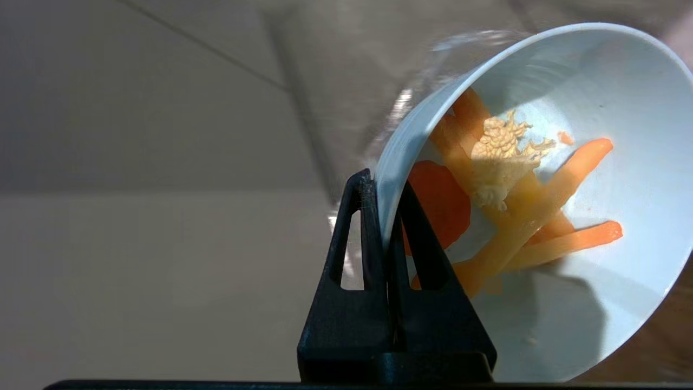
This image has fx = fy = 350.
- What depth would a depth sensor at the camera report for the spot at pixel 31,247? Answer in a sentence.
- From where the picture was taken, the spot at pixel 31,247 is about 19.3cm away.
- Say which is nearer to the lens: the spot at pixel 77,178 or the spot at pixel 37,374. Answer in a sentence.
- Between the spot at pixel 37,374 and the spot at pixel 77,178, the nearer to the camera turns out to be the spot at pixel 37,374.
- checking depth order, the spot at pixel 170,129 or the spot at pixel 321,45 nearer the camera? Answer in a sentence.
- Between the spot at pixel 170,129 and the spot at pixel 321,45, the lens is nearest to the spot at pixel 170,129.
